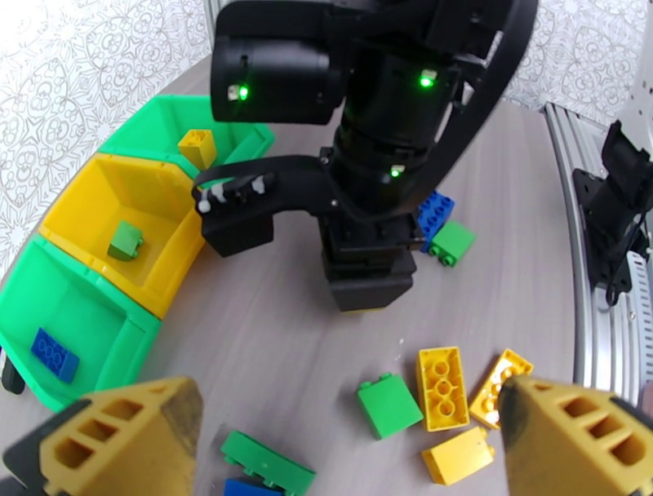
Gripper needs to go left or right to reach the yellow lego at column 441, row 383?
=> right
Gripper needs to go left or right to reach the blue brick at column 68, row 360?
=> left
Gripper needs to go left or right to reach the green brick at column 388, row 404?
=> right
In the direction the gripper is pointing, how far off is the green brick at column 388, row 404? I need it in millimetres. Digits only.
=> 76
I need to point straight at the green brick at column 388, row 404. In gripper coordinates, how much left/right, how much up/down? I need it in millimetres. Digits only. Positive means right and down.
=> 29, 112
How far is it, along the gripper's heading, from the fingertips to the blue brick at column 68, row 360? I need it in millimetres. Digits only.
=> 83
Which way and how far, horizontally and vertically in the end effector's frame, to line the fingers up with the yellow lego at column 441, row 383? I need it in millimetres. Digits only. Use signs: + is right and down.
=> 72, 118
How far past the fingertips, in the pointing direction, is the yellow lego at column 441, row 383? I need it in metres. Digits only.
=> 0.10
